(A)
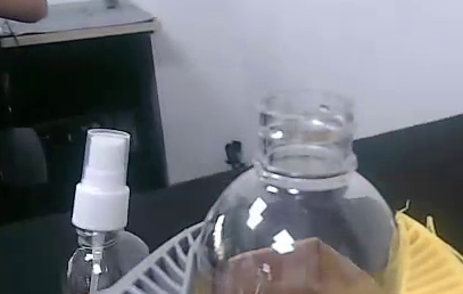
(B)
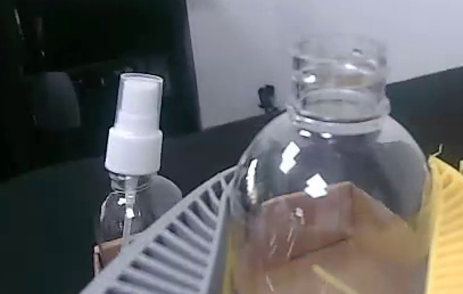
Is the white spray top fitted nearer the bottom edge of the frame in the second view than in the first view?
No
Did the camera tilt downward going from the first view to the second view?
Yes
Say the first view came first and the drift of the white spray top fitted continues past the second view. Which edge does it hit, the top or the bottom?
The top
